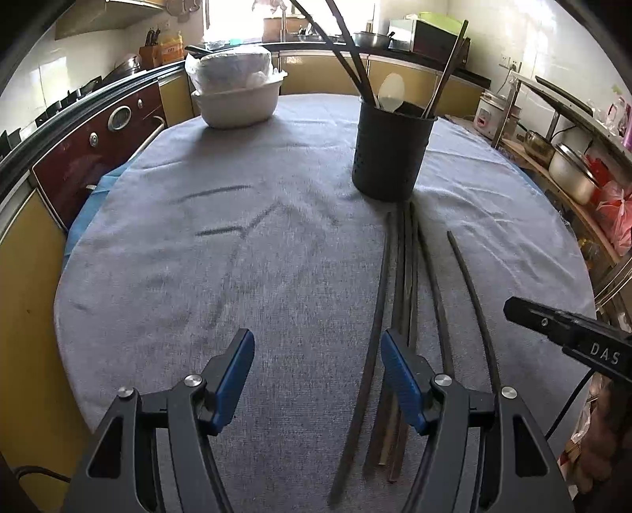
What distance is the dark perforated holder from the camera at in inches? Round it.
8 inches

Point to any loose chopsticks.
[403, 276]

Locate a white tub with one point.
[237, 106]

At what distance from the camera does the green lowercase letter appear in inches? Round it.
not in this picture

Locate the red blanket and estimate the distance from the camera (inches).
not in this picture

Judge whether the white spoon lies more than 5.5 inches away from the camera. Answer yes or no.
yes

